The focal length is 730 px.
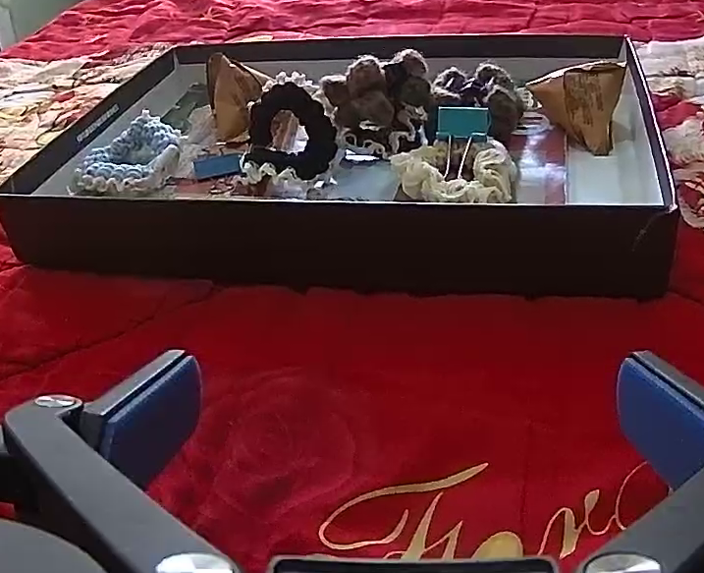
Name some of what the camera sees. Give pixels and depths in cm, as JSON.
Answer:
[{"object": "teal binder clip", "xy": [463, 123], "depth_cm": 36.0}, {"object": "brown paper pyramid", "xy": [588, 104], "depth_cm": 37.0}]

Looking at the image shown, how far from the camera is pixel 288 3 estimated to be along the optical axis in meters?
0.686

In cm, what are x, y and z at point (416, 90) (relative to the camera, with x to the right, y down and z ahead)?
(3.4, -10.5, 38.2)

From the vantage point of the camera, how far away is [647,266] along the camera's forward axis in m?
0.268

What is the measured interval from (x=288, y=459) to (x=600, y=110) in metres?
0.253

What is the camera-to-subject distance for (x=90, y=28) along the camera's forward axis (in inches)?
28.72

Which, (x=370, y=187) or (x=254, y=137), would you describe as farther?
(x=254, y=137)

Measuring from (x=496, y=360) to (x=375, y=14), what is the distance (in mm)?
453

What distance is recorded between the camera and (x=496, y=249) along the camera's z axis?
0.919 ft

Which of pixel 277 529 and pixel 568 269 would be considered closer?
pixel 277 529

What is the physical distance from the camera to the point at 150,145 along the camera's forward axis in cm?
41.3

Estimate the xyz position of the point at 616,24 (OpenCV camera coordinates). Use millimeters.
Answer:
(215, -211, 543)

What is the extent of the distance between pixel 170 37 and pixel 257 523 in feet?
1.800

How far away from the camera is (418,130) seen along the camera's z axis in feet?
1.294

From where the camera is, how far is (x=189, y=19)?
682 mm

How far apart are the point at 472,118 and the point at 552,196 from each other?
5.8 cm

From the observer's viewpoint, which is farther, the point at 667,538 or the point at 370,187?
the point at 370,187

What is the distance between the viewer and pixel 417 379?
261 millimetres
